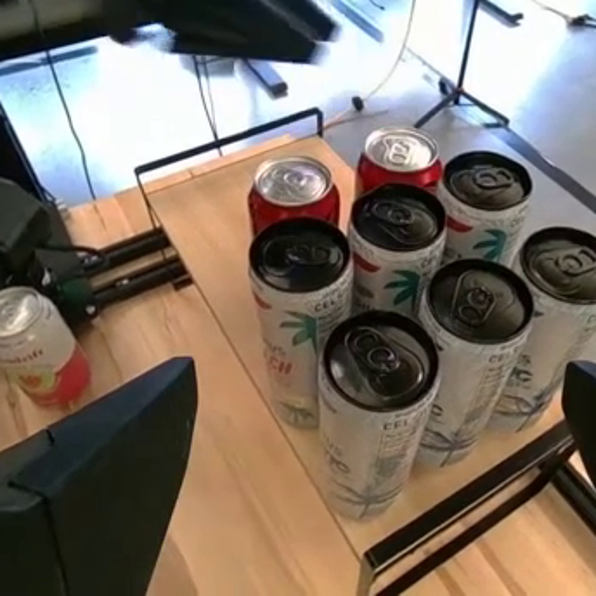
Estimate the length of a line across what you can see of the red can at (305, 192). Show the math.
True span ≈ 6.0 cm
Endpoints: (249, 198), (337, 189)
Apparent span = √((337 − 249)² + (198 − 189)²) = 88 px
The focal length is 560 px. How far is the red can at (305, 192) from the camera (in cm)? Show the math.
Depth = focal length × true span / apparent span = 560 × 6.0 / 88 = 38.2 cm
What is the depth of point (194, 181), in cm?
56.8
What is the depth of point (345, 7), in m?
2.98
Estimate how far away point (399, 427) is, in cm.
25.7
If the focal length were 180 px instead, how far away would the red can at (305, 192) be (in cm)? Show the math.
Depth = focal length × true span / apparent span = 180 × 6.0 / 88 = 12.3 cm
